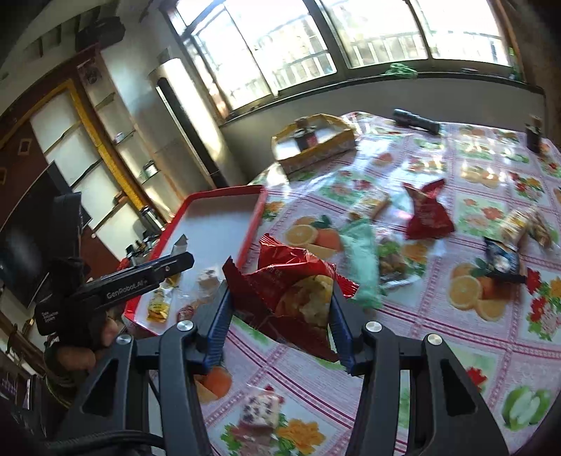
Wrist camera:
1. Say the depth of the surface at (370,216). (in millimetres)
296mm.
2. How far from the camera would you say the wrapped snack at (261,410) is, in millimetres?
150mm.
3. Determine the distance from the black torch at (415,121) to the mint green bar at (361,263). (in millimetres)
499mm.
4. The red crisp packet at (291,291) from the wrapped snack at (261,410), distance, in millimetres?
147mm.
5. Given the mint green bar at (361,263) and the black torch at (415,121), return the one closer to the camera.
The mint green bar.
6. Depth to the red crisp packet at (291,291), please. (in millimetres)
103mm.
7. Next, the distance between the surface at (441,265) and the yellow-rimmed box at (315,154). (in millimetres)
323mm.
